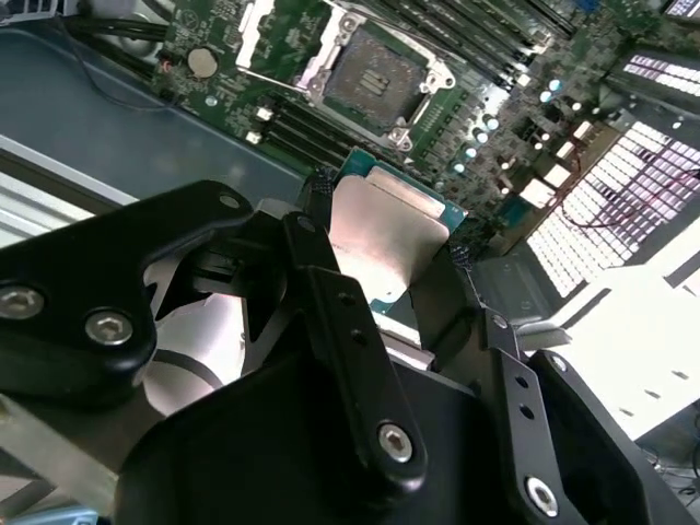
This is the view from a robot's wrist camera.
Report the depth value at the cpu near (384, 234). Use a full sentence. The distance from the camera to the cpu near (384, 234) is 14.6 cm.
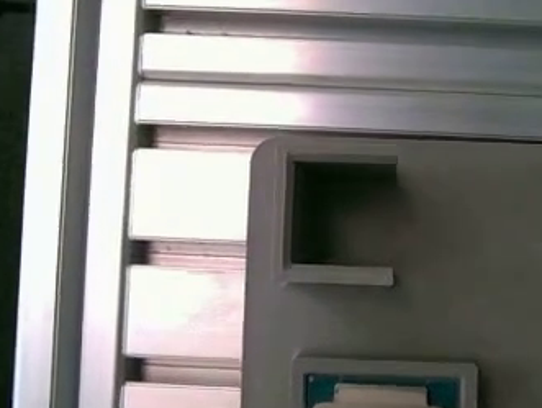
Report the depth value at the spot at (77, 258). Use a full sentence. The distance from the camera to the spot at (77, 258) is 23.5 cm.
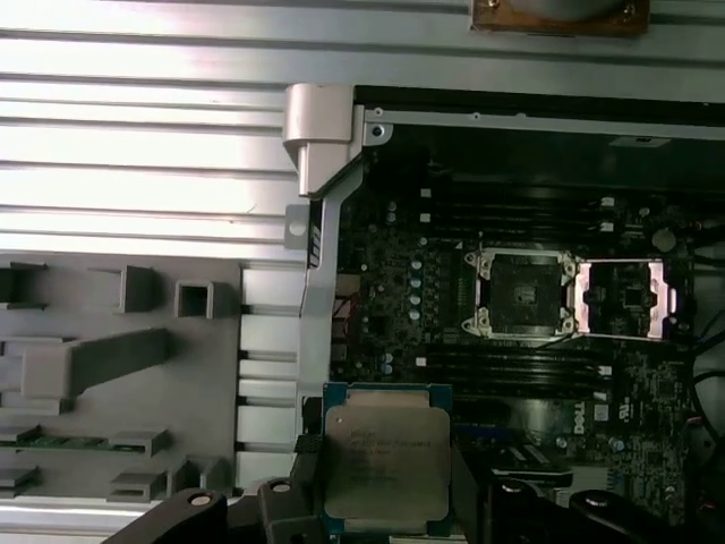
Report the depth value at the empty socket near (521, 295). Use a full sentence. The distance from the camera to the empty socket near (521, 295) is 37.1 cm.
